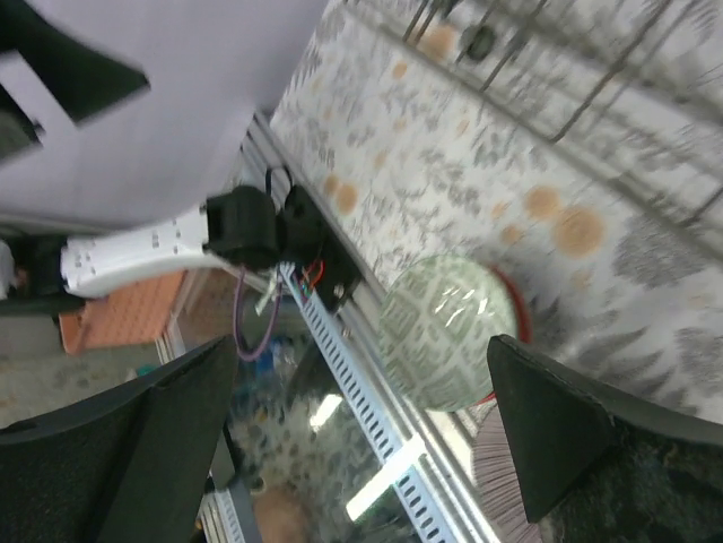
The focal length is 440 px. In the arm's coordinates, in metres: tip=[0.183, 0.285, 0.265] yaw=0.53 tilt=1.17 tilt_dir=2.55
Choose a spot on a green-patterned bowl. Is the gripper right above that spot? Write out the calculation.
Green-patterned bowl: pixel (447, 304)
Going straight down, the gripper lands at: (616, 328)
Error right in the image ≈ -0.118 m
Error up in the image ≈ 0.020 m
Image right, in the arm's axes = (cos(yaw), sin(yaw)) = (cos(0.53), sin(0.53)) = (0.863, 0.506)
Image up, in the arm's axes = (-sin(yaw), cos(yaw)) = (-0.506, 0.863)
Move = error right * image right + error up * image up = -0.118 * (0.863, 0.506) + 0.020 * (-0.506, 0.863) = (-0.112, -0.042) m
Goal = tip + move = (0.183, 0.285) + (-0.112, -0.042) = (0.071, 0.243) m
Distance to move = sqrt((-0.112)^2 + (-0.042)^2) = 0.120 m
Lined up (within 0.02 m)? 0.120 >= 0.02, so no
